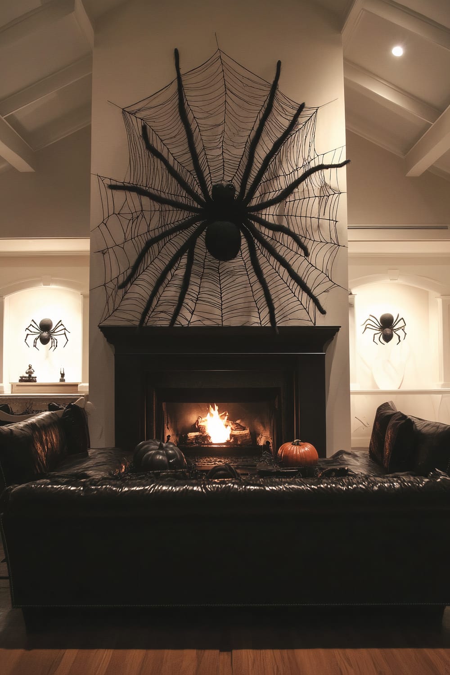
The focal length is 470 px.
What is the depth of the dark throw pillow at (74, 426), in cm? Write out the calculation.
Opposite edges: (71, 403), (79, 454)
Real size ≈ 38.0 cm
Size in pixels = √((79 − 71)² + (454 − 403)²) = 52 px
Depth = focal length × real size ÷ size in pixels = 470 × 38.0 ÷ 52 = 343.5 cm
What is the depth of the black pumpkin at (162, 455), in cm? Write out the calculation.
Opposite edges: (132, 458), (184, 456)
Real size ≈ 31.8 cm
Size in pixels = √((184 − 132)² + (458 − 456)²) = 52 px
Depth = focal length × real size ÷ size in pixels = 470 × 31.8 ÷ 52 = 287.4 cm
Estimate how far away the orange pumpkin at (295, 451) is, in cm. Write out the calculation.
Opposite edges: (277, 453), (318, 453)
Real size ≈ 28.0 cm
Size in pixels = 318 − 277 = 41 px
Depth = focal length × real size ÷ size in pixels = 470 × 28.0 ÷ 41 = 321.0 cm
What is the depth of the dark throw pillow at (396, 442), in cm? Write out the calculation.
Opposite edges: (401, 412), (394, 473)
Real size ≈ 35.9 cm
Size in pixels = √((401 − 394)² + (473 − 412)²) = 61 px
Depth = focal length × real size ÷ size in pixels = 470 × 35.9 ÷ 61 = 276.6 cm
